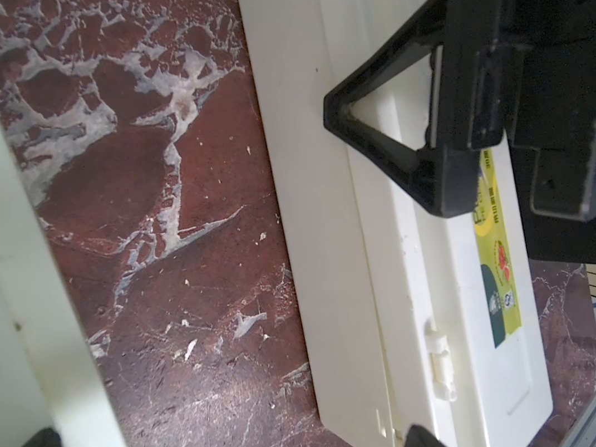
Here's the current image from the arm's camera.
estimated depth of the spot at (x=262, y=279) ... 9 inches.
the spot at (x=330, y=232) z-depth ... 8 inches.
closest between the spot at (x=414, y=191) and the spot at (x=395, y=1) ... The spot at (x=414, y=191).
the spot at (x=267, y=344) distance to camera ... 9 inches.
est. distance the spot at (x=39, y=69) to the spot at (x=414, y=191) ... 7 inches.
measured depth of the spot at (x=39, y=69) ... 6 inches.
